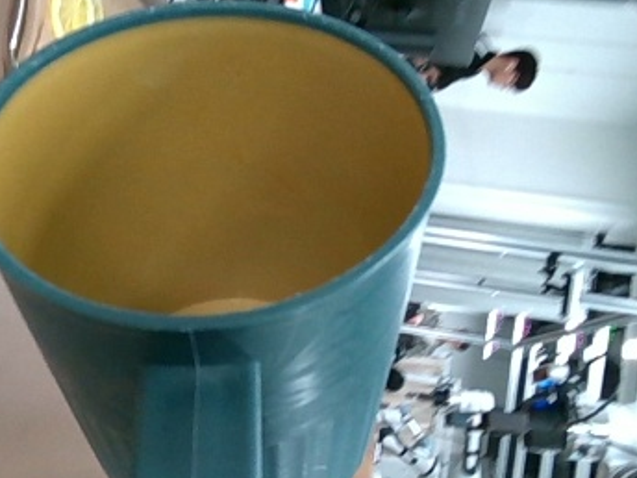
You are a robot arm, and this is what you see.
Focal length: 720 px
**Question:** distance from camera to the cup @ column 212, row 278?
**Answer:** Around 197 millimetres

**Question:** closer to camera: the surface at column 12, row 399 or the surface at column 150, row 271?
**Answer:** The surface at column 150, row 271

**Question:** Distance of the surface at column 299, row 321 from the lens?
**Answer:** Around 100 millimetres

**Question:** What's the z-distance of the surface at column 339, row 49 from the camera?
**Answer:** Around 152 millimetres

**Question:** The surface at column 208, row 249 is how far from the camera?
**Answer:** Around 190 millimetres

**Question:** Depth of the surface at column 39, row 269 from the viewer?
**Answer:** Around 141 millimetres

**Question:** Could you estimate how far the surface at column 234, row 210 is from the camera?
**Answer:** Around 184 millimetres

